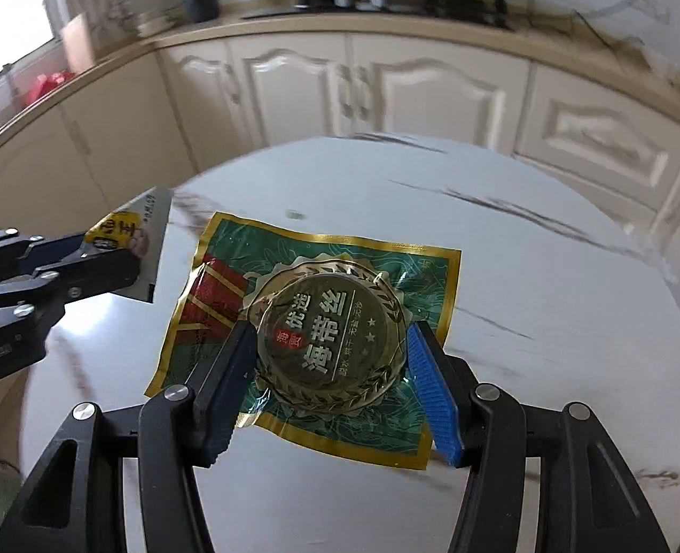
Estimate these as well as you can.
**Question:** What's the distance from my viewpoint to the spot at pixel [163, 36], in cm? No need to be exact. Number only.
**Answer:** 82

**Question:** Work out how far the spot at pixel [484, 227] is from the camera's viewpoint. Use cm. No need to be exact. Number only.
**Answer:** 25

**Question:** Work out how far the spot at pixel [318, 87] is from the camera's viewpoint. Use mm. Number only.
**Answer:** 727

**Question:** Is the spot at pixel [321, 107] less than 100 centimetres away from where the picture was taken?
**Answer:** yes

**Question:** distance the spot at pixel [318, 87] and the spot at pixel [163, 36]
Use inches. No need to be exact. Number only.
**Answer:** 27

